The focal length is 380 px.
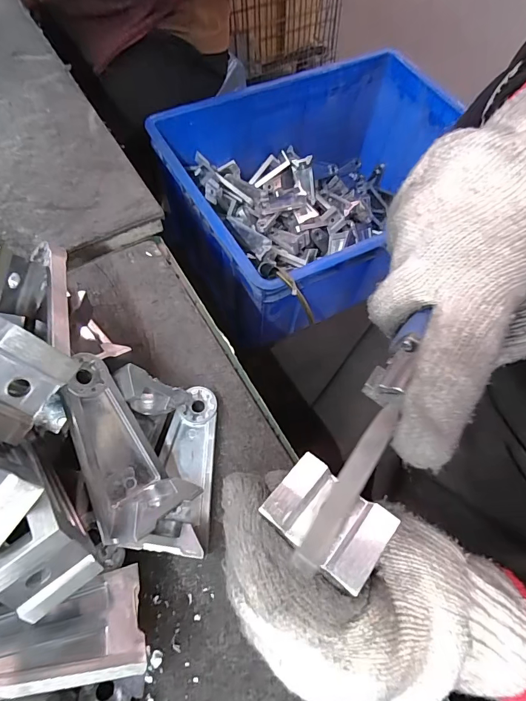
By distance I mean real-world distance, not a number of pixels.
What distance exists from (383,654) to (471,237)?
0.550ft

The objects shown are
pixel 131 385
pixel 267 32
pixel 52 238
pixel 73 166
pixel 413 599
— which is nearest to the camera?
pixel 413 599

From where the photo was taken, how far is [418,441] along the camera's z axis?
14.9 cm

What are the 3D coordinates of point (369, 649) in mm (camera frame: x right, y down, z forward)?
(37, 104, 133)

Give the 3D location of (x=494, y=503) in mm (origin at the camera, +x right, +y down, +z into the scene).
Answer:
(174, 115, 287)

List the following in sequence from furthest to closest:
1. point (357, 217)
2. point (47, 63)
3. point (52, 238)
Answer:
point (357, 217)
point (47, 63)
point (52, 238)

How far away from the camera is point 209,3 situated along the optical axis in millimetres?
651

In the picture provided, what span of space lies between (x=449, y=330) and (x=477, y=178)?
78 millimetres

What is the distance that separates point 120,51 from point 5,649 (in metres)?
0.805

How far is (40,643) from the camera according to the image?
15.9cm

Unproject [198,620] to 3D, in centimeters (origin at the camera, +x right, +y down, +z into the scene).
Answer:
(-3.4, 14.4, 20.5)

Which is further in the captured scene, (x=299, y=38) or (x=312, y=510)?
(x=299, y=38)

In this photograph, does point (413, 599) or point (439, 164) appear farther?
point (439, 164)

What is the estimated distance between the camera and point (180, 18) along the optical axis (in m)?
0.648

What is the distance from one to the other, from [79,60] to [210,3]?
0.246 metres

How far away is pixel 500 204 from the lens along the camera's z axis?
172 millimetres

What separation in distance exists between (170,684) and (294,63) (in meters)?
1.912

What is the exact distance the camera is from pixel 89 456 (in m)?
0.195

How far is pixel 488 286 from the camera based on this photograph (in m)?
0.161

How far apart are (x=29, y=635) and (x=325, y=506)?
0.135m

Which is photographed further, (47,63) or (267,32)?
(267,32)

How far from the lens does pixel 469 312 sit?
6.30 inches

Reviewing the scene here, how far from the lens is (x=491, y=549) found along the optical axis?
0.945 ft
